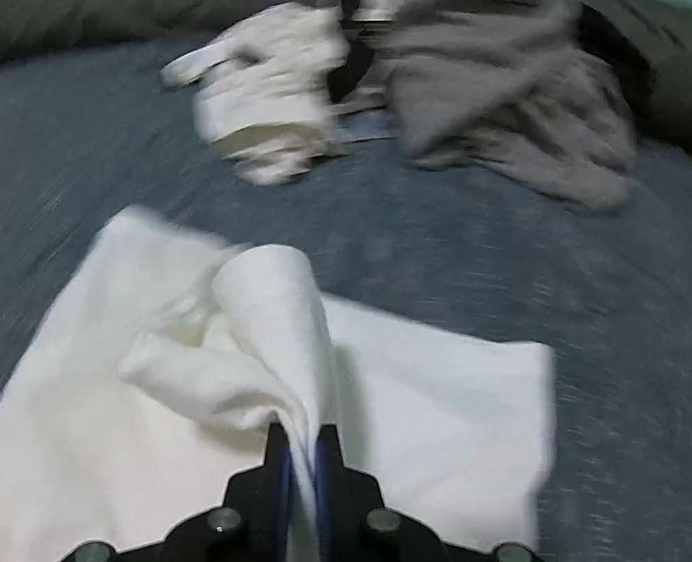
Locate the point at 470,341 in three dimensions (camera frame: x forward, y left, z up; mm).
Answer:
(198, -61, -28)

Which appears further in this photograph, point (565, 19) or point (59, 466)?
point (565, 19)

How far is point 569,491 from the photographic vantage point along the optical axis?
15.7 centimetres

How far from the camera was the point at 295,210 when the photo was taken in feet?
0.887

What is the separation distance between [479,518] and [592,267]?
0.654 feet

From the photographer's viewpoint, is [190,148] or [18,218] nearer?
[18,218]

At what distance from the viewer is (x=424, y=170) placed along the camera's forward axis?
1.028ft

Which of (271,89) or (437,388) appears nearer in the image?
(437,388)

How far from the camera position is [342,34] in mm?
357

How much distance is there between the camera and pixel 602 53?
0.361 metres

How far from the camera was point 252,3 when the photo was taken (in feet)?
1.574

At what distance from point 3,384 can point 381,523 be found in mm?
200

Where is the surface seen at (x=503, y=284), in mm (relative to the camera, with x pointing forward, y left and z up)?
(240, -94, 0)

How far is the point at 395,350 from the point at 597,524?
130 millimetres

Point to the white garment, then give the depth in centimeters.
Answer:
(62, 443), 13.9 centimeters

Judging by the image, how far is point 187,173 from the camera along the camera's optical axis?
0.297 meters

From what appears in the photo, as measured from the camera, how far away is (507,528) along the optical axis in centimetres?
13.6

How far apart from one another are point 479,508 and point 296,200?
0.214 meters
